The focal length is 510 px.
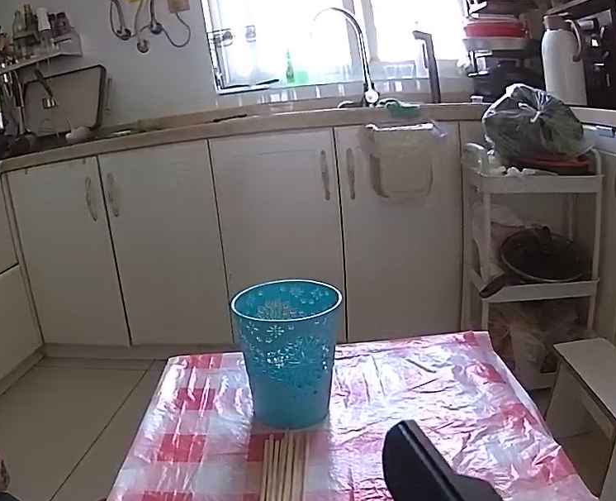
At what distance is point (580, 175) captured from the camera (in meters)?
1.168

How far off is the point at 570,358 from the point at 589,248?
41.4 cm

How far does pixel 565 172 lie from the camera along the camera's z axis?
117.5cm

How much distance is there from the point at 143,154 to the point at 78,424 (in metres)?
0.849

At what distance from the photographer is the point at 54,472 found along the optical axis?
43.62 inches

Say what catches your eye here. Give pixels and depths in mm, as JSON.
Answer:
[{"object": "blue perforated cup", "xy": [286, 351], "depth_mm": 573}]

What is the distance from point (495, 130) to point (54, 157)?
4.378 ft

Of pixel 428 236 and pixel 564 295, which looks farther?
pixel 428 236

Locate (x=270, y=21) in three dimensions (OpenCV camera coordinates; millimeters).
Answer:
(-109, -927, 1916)

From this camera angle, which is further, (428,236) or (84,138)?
(84,138)

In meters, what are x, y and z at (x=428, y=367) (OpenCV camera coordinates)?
(0.187, 0.169, 0.737)

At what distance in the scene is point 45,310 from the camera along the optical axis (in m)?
1.656

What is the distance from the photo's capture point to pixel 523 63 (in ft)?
5.334

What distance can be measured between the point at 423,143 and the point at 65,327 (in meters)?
1.357

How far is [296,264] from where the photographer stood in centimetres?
155.1

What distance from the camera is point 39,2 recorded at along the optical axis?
1.821 meters

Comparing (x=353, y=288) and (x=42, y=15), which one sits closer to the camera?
(x=353, y=288)

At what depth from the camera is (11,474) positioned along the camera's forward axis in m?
1.076
